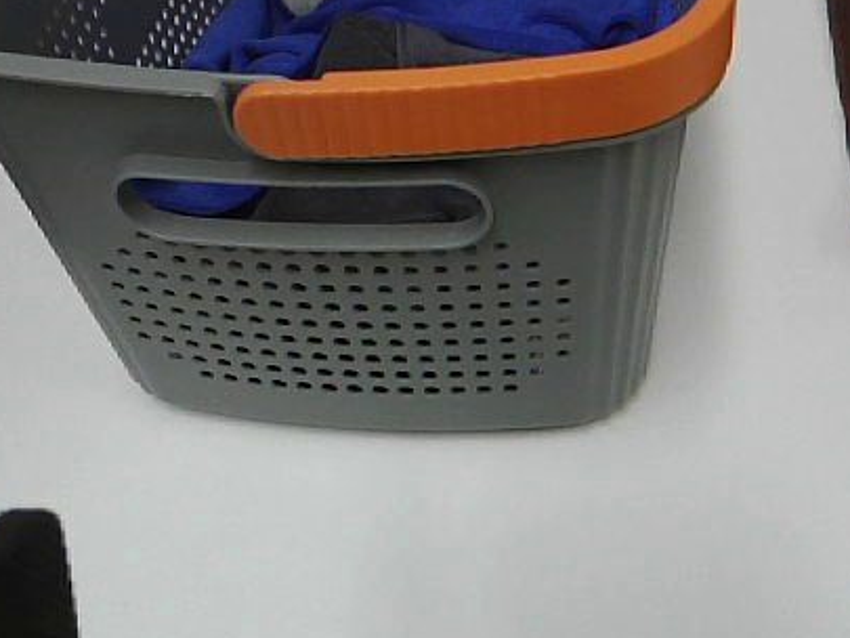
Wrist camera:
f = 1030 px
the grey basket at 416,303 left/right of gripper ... Left
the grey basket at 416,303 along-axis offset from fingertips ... 24 centimetres
